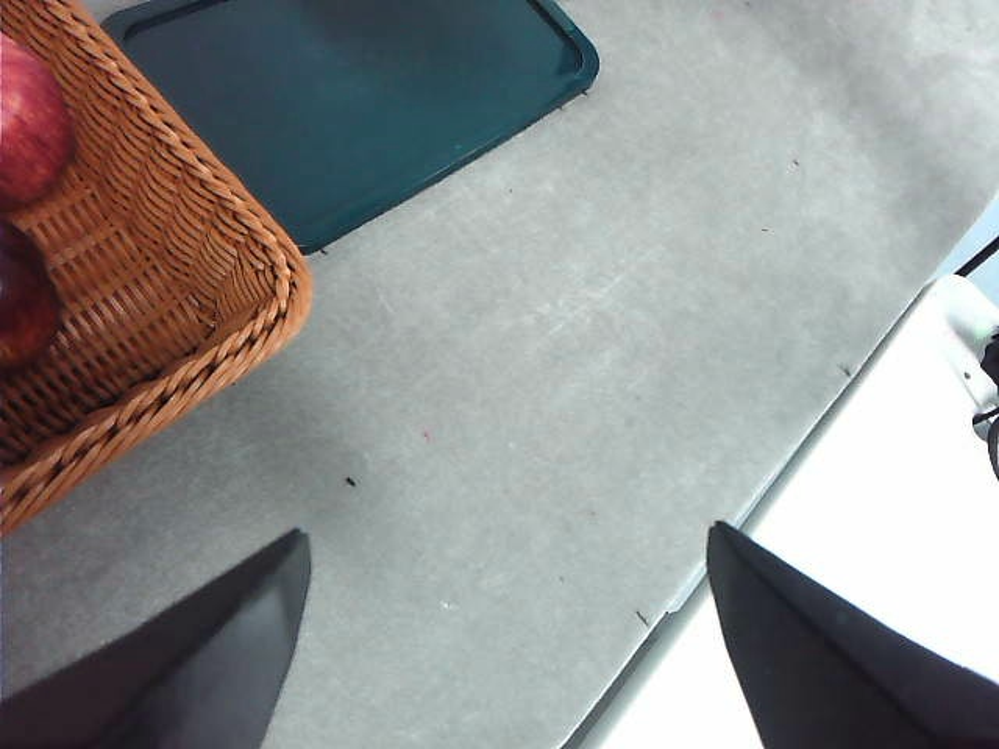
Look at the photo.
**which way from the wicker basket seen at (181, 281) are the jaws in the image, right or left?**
right

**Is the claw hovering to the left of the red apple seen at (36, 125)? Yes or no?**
no

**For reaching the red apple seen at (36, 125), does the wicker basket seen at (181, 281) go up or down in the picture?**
up

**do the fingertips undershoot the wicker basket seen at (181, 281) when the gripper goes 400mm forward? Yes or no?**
no

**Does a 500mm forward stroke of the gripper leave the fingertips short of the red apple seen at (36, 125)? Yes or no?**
no

